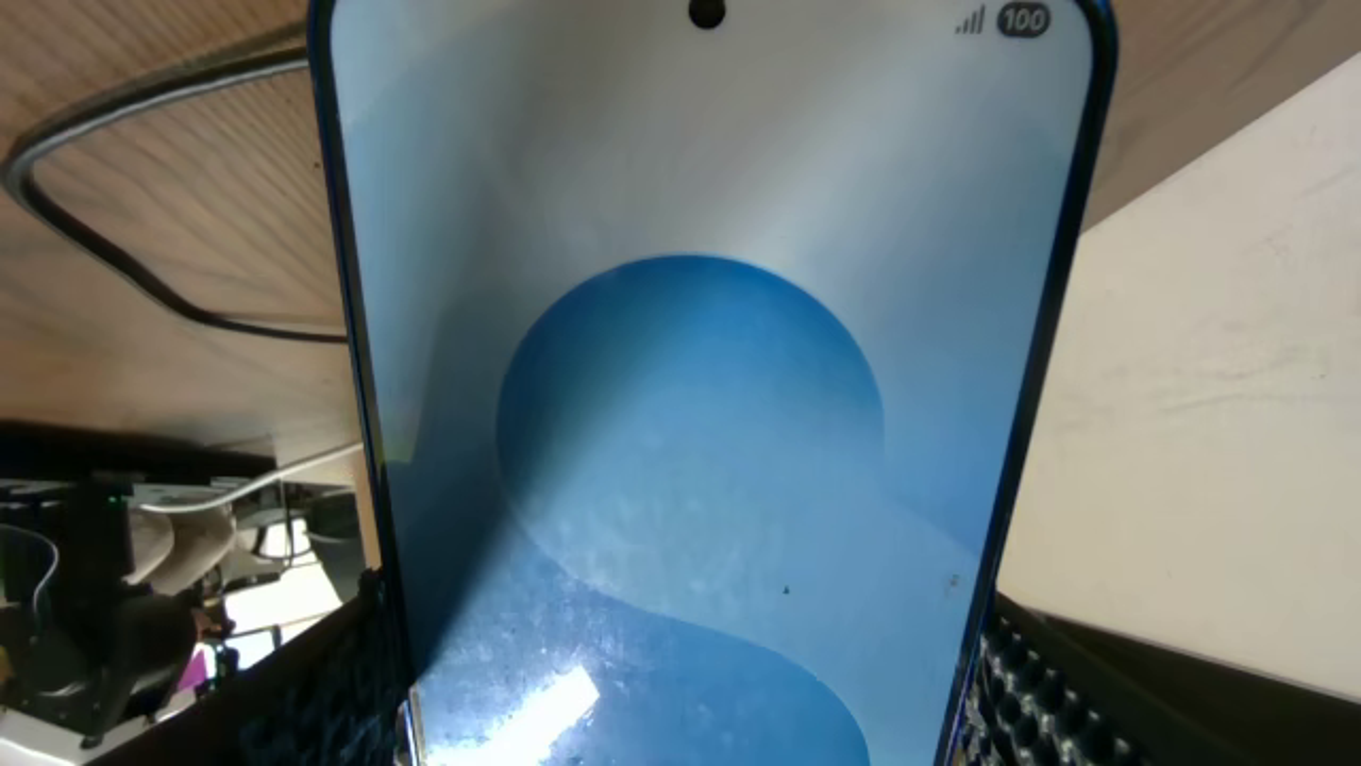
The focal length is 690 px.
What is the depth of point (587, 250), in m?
0.07
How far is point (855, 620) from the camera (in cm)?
8.6
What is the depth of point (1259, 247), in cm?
42.8
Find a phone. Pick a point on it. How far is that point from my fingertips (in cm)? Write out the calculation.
Where the fingertips would meet: at (678, 628), depth ~ 9.5 cm
Phone: at (707, 211), depth ~ 7.1 cm
Forward = object depth - fingertip depth = 7.1 - 9.5 = -2.4 cm
Right of the fingertips ~ 0.3 cm
Down from the fingertips ~ -5.1 cm
Straight-line distance = sqrt(forward**2 + right**2 + down**2) = sqrt((-2.4)**2 + 0.3**2 + (-5.1)**2) = 5.6 cm
